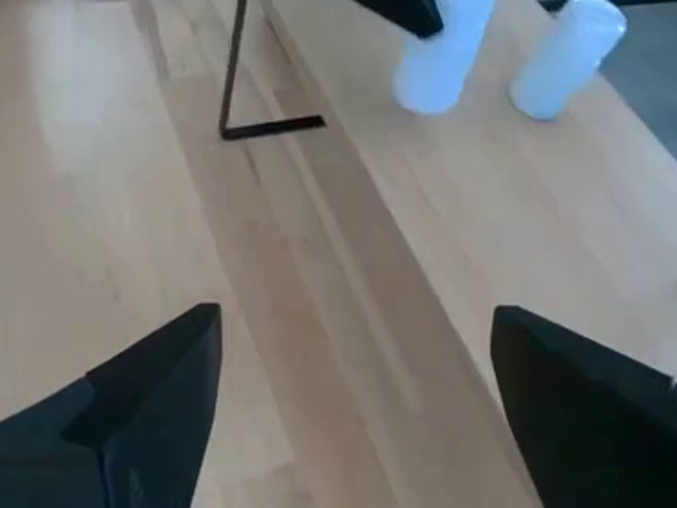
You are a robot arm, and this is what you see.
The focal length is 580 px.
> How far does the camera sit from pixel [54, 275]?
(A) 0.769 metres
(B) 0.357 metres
(B) 0.357 metres
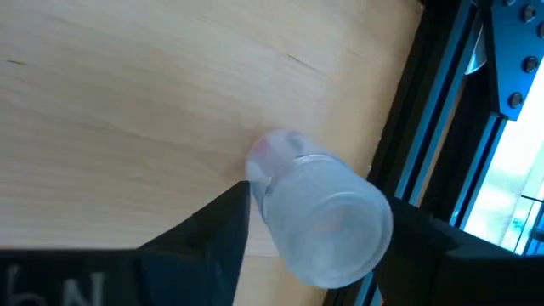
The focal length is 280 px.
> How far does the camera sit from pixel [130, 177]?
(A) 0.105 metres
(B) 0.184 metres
(A) 0.105 metres
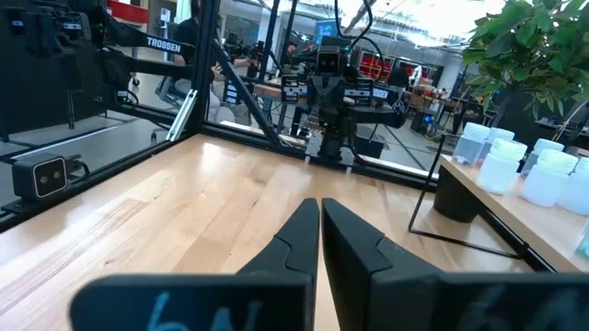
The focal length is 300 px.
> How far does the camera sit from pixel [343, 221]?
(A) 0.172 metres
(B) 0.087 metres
(B) 0.087 metres
